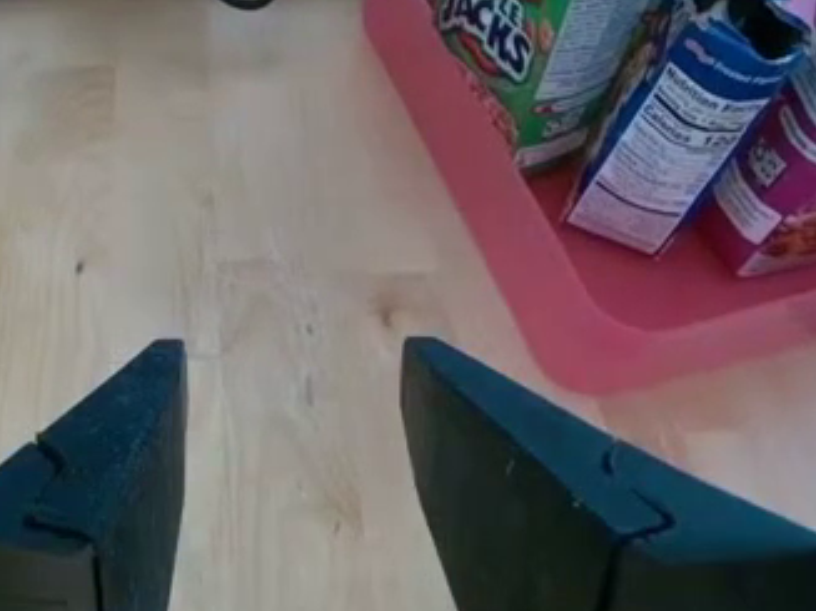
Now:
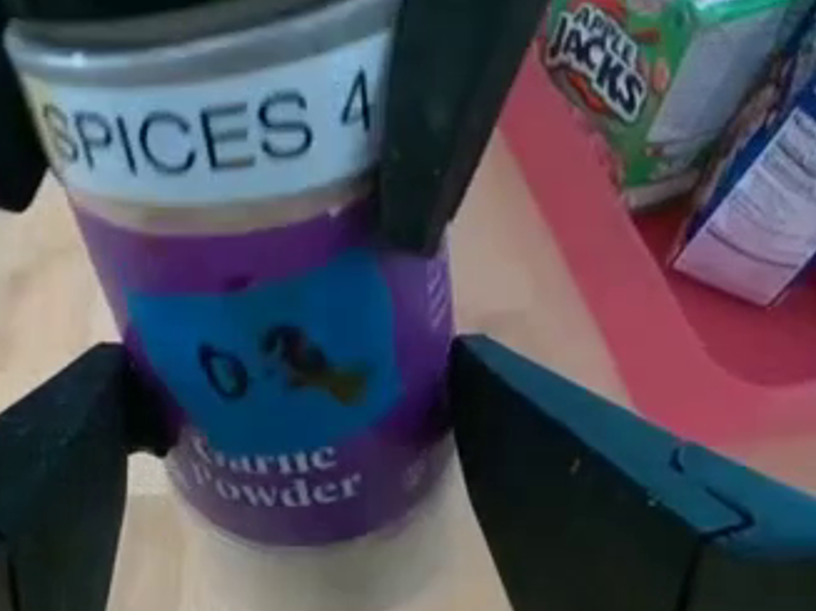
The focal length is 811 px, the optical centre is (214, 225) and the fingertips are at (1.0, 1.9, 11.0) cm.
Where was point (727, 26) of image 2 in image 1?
out of view
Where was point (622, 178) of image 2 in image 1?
[516, 137]
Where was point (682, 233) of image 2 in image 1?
[574, 189]
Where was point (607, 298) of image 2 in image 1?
[505, 254]
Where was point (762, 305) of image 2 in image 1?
[649, 253]
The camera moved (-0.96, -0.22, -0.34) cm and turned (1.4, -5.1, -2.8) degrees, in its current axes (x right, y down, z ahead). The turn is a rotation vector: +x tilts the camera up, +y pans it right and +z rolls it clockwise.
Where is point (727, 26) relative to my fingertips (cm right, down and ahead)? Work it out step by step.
Match in image 1: out of view, so can't triangulate
Depth ≈ 24.5 cm
Right of the camera ≈ 15.7 cm
Down from the camera ≈ -6.1 cm
From the fingertips = (right, down, depth) - fingertips = (15.7, -6.1, 24.5) - (1.0, 1.9, 11.0) = (14.7, -8.0, 13.5) cm
Between the fingers? no
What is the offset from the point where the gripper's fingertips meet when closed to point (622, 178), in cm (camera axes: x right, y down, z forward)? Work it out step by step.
Match in image 1: (516, 137)
Lens distortion: small, but the point shifts too little to triangulate reliably
Depth ≈ 30.4 cm
Right of the camera = (x - centre x) × depth / focal length = (622 - 214) × 30.4 / 811 = 15.3 cm
Down from the camera = (y - centre y) × depth / focal length = (178 - 225) × 30.4 / 811 = -1.8 cm
From the fingertips = (right, down, depth) - fingertips = (15.3, -1.8, 30.4) - (1.0, 1.9, 11.0) = (14.3, -3.7, 19.4) cm
Between the fingers? no
